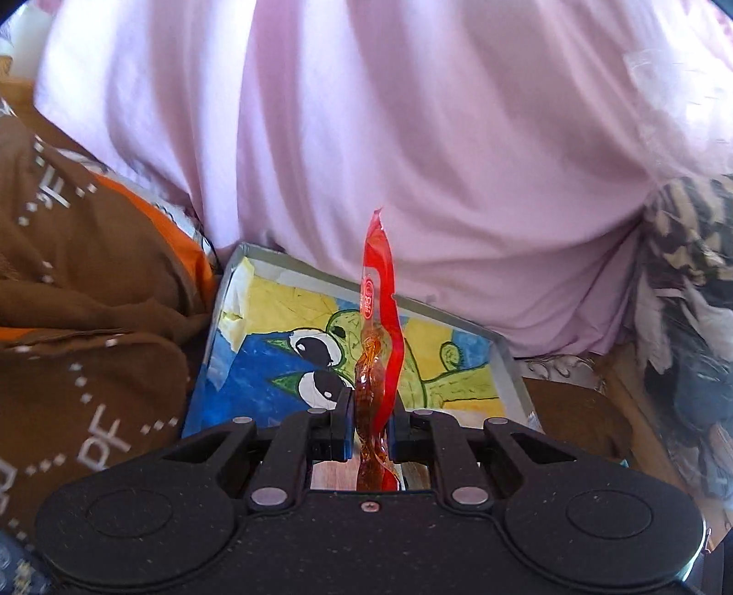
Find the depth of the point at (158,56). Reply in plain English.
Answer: The point at (158,56) sits about 17.2 cm away.
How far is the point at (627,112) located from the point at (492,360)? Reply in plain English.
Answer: They're about 38.4 cm apart.
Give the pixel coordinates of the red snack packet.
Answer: (378,348)
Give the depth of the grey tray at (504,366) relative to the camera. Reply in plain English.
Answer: 42.4 cm from the camera.
